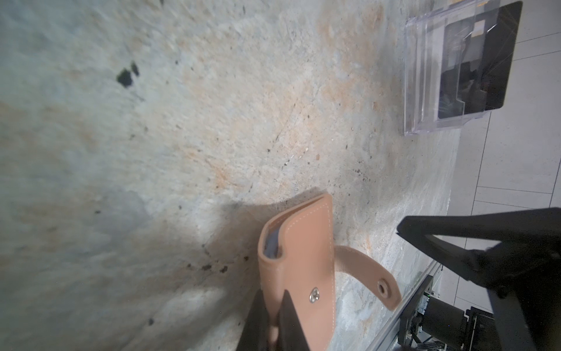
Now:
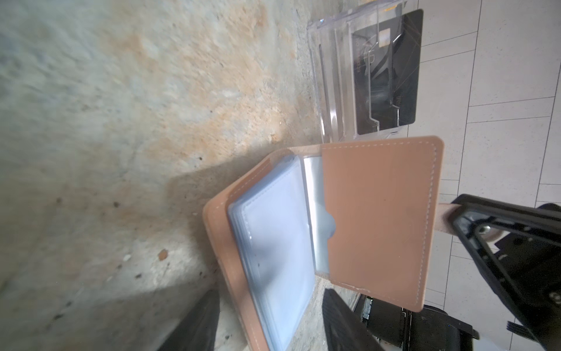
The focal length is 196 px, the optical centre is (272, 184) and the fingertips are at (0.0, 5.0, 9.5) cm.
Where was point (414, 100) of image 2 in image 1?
[504, 86]
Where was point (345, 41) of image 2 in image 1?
[436, 33]
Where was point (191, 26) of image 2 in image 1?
[347, 20]
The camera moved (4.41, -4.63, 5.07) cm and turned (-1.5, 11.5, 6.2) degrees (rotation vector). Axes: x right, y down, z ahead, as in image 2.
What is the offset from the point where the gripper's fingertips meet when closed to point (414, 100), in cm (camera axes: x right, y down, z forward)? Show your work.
Match in image 1: (504, 86)
Lens distortion: small
With the camera's turn undone = (504, 86) rotated by (1.5, -11.5, -6.2) degrees = (420, 79)
Parallax in y = 79 - 100 = -21 px
Pixels from centre = 79 - 184 = -105 px
Depth = (focal length * move down - pixels from centre * move ahead) / parallax = (196 * (-4.63) - (-105) * 5.07) / (-21) = (-907.48 - (-532.35)) / (-21) = -375.13 / (-21) = 17.9 cm
Right of the camera ≈ 13.0 cm
Down from the camera ≈ -7.2 cm
From the fingertips = (right, down, depth) - fingertips = (13.0, -7.2, 17.9) - (0.0, 5.0, 9.5) = (13.0, -12.2, 8.4) cm
Between the fingers? no
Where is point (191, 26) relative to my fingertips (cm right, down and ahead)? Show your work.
Match in image 1: (347, 20)
Lens distortion: small
With the camera's turn undone = (347, 20) rotated by (1.5, -11.5, -6.2) degrees = (288, 14)
Parallax in x = 288 - 191 = 97 px
Pixels from centre = 288 - 272 = 16 px
Depth = (focal length * move right - pixels from centre * move ahead) / parallax = (196 * 4.41 - 16 * 5.07) / 97 = (864.36 - 81.12) / 97 = 783.24 / 97 = 8.1 cm
Right of the camera ≈ -3.3 cm
Down from the camera ≈ -6.1 cm
From the fingertips = (right, down, depth) - fingertips = (-3.3, -6.1, 8.1) - (0.0, 5.0, 9.5) = (-3.3, -11.1, -1.4) cm
Between the fingers? no
